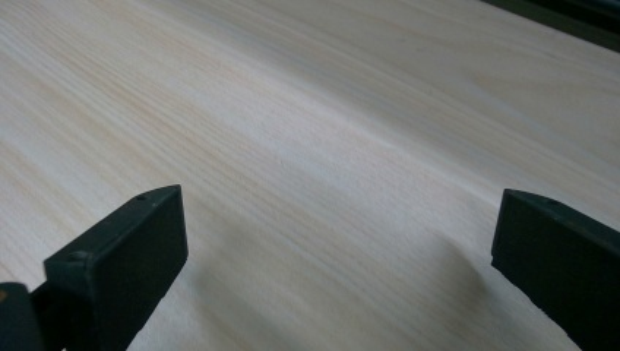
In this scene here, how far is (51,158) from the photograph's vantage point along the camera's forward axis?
121 mm

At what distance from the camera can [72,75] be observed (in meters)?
0.14

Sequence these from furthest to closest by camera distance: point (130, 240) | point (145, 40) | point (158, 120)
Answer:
point (145, 40) > point (158, 120) > point (130, 240)

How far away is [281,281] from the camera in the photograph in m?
0.10

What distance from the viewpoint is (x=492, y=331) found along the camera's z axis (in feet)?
0.31

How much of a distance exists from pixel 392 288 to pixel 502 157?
67 millimetres

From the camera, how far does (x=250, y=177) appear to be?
11.7 cm

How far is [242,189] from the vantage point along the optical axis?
0.379 ft

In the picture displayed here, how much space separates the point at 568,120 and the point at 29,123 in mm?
219

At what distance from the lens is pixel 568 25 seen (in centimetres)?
15.1

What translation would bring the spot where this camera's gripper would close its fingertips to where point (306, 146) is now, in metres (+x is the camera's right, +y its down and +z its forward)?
(-0.010, -0.017, 0.011)

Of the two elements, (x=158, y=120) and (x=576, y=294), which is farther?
(x=158, y=120)

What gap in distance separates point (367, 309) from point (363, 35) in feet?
0.39

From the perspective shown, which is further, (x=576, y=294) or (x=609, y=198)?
(x=609, y=198)

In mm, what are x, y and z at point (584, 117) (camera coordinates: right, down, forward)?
(112, -23, 129)

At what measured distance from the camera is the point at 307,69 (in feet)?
0.46

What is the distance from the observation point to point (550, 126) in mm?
127

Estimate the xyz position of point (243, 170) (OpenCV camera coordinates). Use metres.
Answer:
(-0.025, -0.002, 0.119)

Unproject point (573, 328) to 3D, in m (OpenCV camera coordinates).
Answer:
(0.056, 0.033, 0.067)

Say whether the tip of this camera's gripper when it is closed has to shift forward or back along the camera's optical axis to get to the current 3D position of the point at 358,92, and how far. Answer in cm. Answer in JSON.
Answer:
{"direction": "forward", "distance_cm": 2.3}

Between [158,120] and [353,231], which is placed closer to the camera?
[353,231]

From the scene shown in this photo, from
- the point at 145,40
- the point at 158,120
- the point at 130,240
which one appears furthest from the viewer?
the point at 145,40

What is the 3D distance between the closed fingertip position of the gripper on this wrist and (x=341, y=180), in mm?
7

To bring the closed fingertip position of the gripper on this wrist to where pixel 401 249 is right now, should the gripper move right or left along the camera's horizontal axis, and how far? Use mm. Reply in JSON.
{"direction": "right", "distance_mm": 22}

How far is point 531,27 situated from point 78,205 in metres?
0.21

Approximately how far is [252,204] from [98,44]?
114 millimetres

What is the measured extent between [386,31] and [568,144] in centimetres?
9.0
